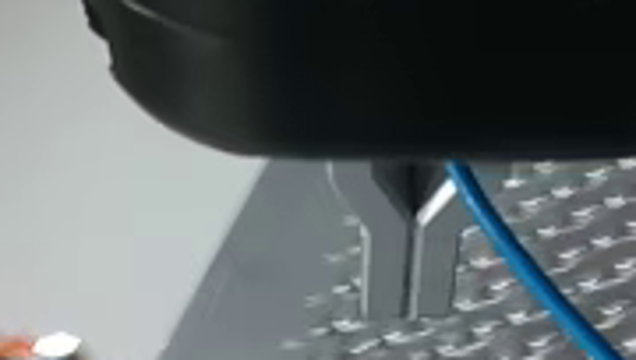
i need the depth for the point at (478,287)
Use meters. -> About 0.386 meters
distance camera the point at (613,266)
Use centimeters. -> About 38.0 centimeters
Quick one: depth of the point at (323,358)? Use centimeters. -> About 38.0 centimeters
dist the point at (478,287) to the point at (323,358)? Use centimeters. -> About 6.2 centimeters
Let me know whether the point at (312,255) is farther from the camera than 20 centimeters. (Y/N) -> Y
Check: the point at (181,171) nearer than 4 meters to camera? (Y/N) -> Y
